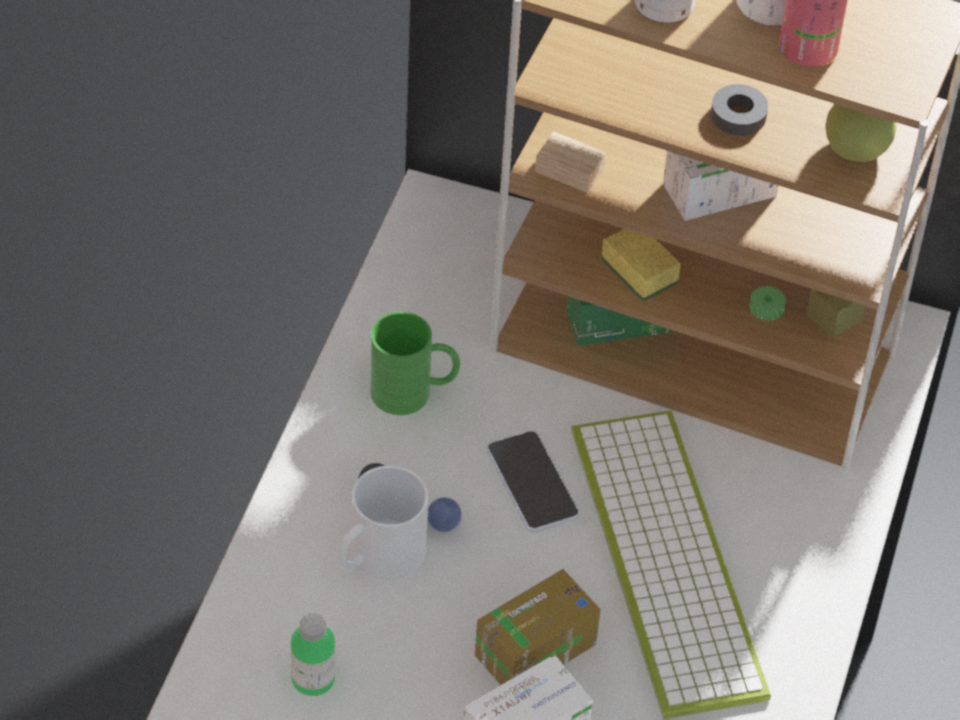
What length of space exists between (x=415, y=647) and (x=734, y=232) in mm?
616

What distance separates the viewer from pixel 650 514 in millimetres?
3425

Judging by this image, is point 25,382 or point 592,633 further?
point 25,382

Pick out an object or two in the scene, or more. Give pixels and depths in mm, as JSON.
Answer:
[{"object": "phone", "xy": [532, 481], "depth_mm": 3461}]

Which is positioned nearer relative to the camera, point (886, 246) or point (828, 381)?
point (886, 246)

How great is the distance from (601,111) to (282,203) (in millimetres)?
1650

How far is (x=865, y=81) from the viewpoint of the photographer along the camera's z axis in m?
3.076

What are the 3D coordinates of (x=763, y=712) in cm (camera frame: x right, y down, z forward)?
(32.9, 40.9, 326.9)

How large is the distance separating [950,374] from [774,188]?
4.483 ft

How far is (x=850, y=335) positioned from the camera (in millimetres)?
3431

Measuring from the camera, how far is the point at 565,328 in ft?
11.863

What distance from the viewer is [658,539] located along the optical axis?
3.402 m

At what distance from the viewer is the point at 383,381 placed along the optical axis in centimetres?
348.9

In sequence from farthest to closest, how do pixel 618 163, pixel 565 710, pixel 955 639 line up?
1. pixel 955 639
2. pixel 618 163
3. pixel 565 710

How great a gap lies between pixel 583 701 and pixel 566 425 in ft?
1.525

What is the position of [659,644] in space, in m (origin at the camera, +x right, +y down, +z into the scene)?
(0.210, 0.333, 3.304)

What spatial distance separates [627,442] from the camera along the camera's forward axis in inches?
137.62

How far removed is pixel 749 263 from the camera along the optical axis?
3304mm
